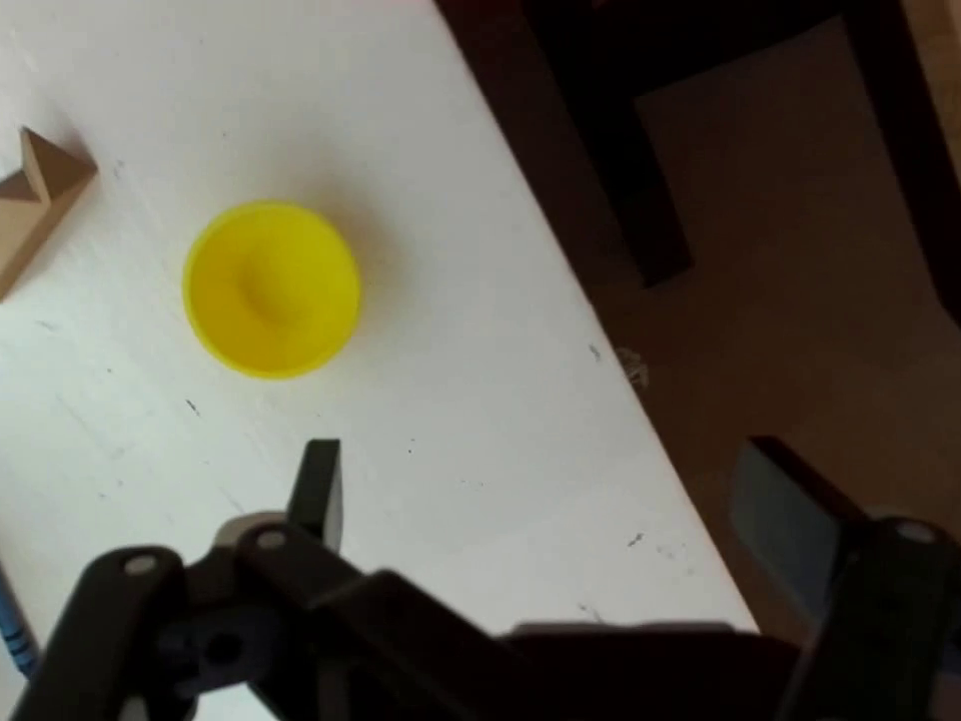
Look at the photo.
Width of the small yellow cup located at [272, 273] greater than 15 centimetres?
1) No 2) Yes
1)

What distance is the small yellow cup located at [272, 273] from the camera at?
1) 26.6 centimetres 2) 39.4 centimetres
1)

